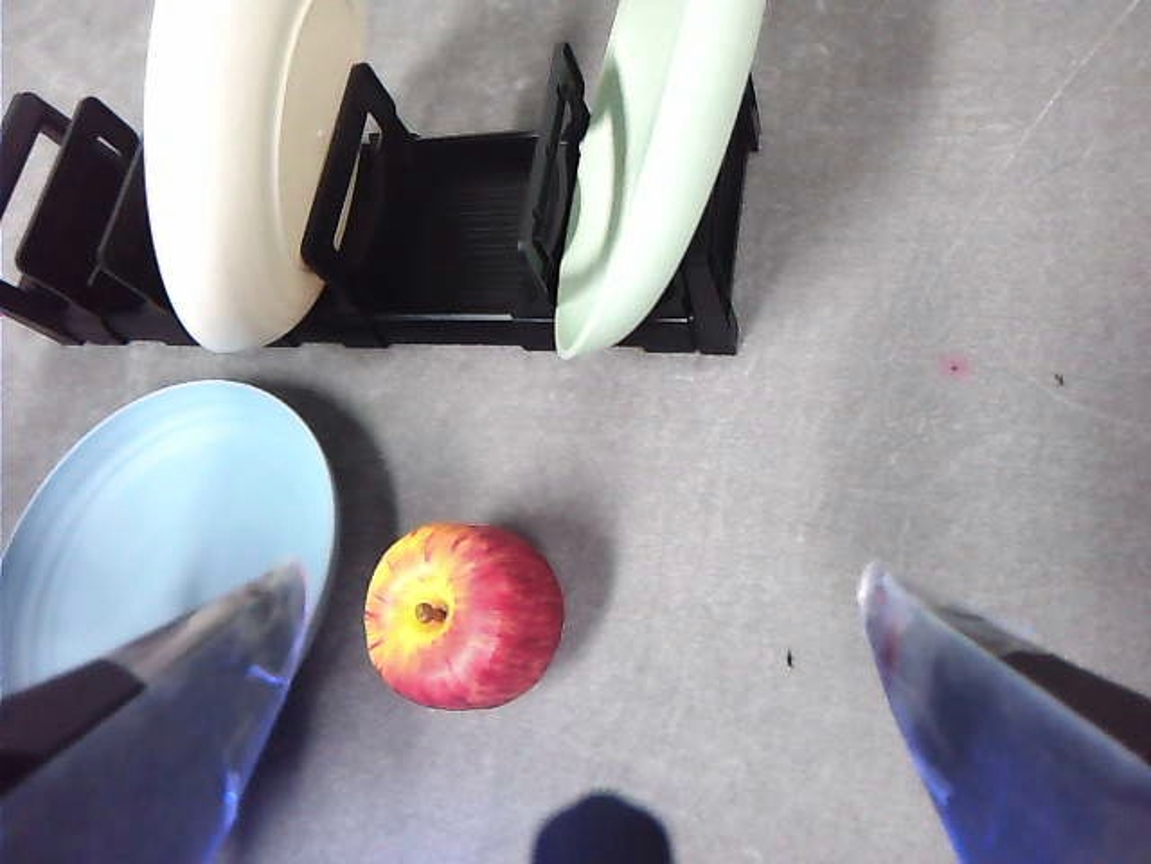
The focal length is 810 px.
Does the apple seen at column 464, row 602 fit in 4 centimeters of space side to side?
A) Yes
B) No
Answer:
B
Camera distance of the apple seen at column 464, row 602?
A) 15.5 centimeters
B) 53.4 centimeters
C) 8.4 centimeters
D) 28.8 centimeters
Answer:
D
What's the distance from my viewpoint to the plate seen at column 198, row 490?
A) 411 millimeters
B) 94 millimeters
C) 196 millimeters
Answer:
A
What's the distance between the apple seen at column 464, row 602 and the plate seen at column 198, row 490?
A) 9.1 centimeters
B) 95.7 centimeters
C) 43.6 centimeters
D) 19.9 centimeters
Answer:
D
